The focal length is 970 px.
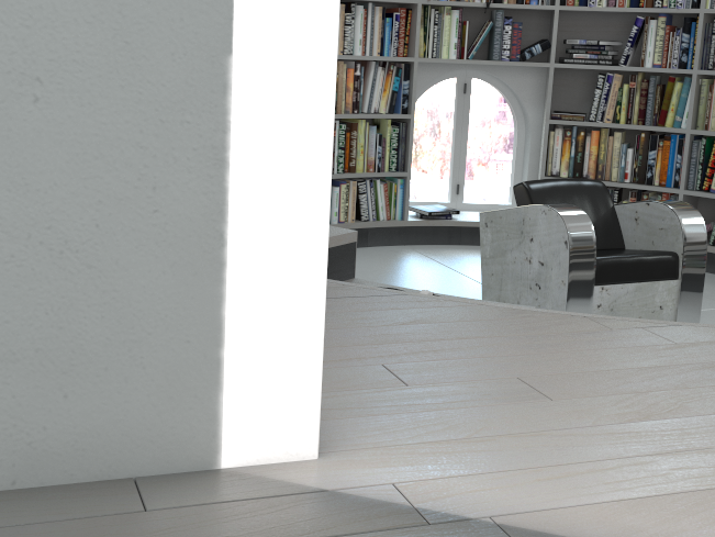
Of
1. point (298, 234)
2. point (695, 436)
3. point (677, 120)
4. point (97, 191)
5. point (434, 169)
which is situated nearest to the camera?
point (97, 191)

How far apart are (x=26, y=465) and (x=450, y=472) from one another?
25.4 inches

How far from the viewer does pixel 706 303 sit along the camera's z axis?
562cm

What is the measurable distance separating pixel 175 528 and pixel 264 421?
0.82 feet

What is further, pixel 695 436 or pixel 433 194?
pixel 433 194

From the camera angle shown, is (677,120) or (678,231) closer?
(678,231)

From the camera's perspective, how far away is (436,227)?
680 centimetres

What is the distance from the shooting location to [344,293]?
261 centimetres

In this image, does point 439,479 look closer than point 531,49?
Yes

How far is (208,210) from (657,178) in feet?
18.5

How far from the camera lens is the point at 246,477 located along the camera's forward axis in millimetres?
1491

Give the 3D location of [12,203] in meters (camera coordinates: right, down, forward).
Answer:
(-0.47, -0.09, 1.31)

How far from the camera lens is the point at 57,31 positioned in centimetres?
128

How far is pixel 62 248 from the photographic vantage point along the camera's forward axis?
4.42ft

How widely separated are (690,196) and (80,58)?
5.86 meters

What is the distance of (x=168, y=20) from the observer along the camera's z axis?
1327 mm

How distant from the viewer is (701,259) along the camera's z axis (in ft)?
15.6

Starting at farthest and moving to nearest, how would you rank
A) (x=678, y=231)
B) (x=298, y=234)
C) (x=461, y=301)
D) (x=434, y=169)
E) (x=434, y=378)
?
(x=434, y=169) > (x=678, y=231) > (x=461, y=301) > (x=434, y=378) > (x=298, y=234)

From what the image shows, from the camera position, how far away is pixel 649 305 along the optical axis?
4684 millimetres

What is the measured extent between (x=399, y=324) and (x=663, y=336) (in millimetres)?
631

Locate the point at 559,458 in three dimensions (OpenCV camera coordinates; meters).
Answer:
(0.33, 0.31, 1.64)

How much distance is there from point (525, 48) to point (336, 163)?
5.17ft

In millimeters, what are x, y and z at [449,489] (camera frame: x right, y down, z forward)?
(138, 332, 1499)
